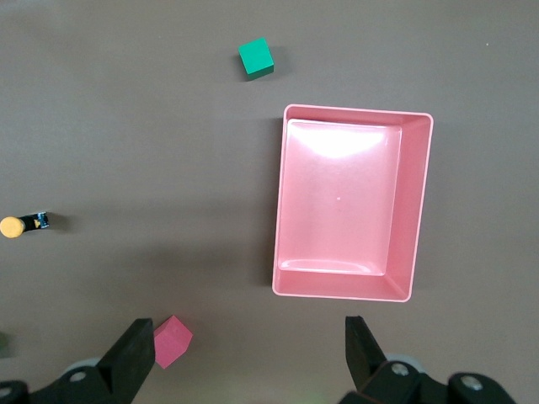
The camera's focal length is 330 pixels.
In a smallest-to-largest lineup, would putting the green cube @ <257, 59> before the pink plastic tray @ <354, 163> be a mistake? -> no
If this photo were mirrored side-to-side, on which side of centre would the pink plastic tray @ <354, 163> be: right or left? -> left
Is the statement that the pink plastic tray @ <354, 163> outsizes the green cube @ <257, 59> in real life untrue? -> no
Which way should the pink plastic tray @ <354, 163> be pushed to move it toward the middle of the photo, left or right? -> left
